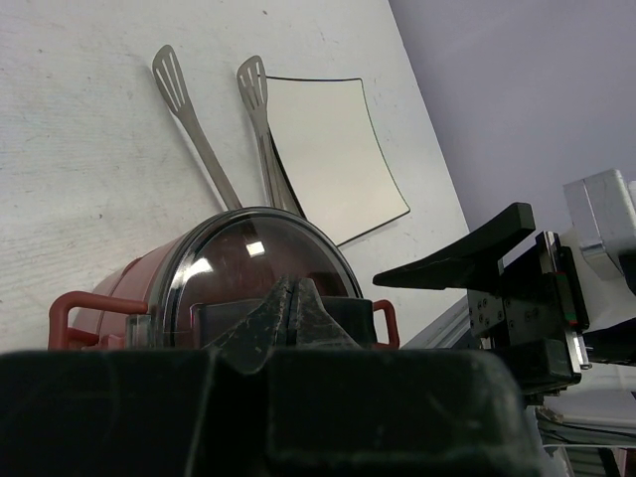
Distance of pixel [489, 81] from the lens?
29.2 inches
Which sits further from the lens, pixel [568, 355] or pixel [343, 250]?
Pixel [343, 250]
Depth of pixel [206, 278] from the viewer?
7.5 inches
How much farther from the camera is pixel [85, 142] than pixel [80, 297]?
6.1 inches
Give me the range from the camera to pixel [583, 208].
7.2 inches
